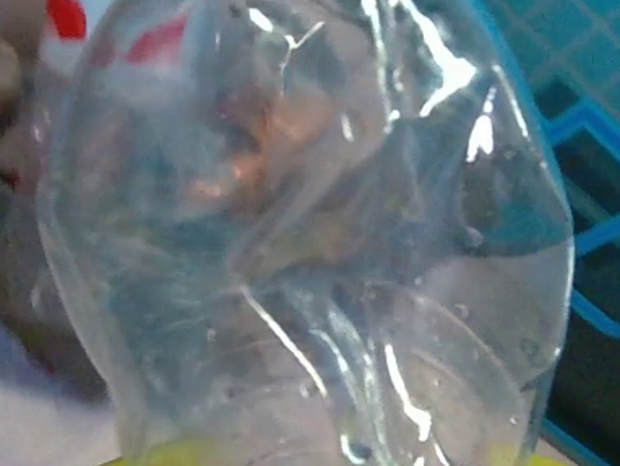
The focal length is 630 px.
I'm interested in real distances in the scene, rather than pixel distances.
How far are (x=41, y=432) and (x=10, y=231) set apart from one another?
0.134m

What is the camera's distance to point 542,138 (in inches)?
18.70

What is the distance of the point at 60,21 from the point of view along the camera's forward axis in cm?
24.5

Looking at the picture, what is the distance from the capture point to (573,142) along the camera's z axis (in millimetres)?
469

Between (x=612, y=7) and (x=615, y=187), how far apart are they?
148 mm

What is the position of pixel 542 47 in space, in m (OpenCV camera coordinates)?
(0.159, -0.126, 0.428)

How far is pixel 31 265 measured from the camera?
27.8 centimetres

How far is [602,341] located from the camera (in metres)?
0.610

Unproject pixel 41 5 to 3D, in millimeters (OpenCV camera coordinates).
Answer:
(-149, -126, 357)

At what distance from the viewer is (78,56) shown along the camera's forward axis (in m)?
0.247

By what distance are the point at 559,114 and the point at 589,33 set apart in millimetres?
66

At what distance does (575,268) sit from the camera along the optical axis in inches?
21.93

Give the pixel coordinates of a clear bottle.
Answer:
(318, 267)

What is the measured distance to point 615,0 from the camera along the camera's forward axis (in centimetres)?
38.9

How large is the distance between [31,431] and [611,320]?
55.2 centimetres
